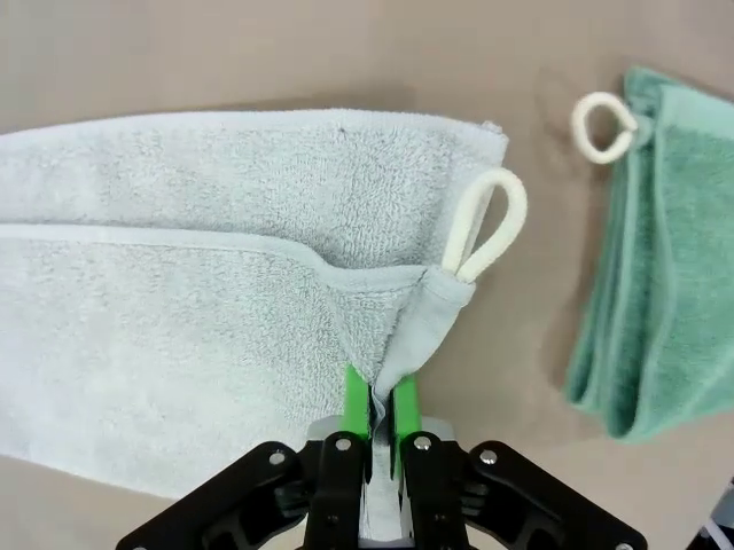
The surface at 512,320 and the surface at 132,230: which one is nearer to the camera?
I'd say the surface at 132,230.
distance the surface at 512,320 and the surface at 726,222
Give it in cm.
My estimate is 13 cm.
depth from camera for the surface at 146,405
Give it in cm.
It's 17 cm away.
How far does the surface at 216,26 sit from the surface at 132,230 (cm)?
About 9 cm, straight-line.
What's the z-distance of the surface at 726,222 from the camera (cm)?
15 cm, roughly.
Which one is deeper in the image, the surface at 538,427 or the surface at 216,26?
That's the surface at 538,427.
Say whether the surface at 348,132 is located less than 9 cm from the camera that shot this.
no
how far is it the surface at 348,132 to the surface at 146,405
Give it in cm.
Around 15 cm.
